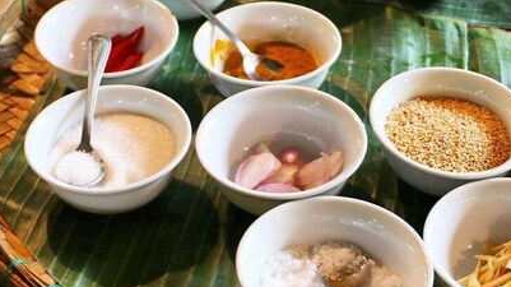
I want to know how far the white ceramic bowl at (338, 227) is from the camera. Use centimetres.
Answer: 77.8 centimetres
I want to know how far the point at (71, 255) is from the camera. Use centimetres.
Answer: 80.3 centimetres
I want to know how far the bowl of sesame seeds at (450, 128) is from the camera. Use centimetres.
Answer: 86.6 centimetres
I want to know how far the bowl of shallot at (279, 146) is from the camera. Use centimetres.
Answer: 87.8 centimetres
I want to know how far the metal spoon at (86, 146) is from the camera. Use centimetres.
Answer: 84.2 centimetres
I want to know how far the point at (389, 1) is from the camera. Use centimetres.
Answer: 102.6 centimetres
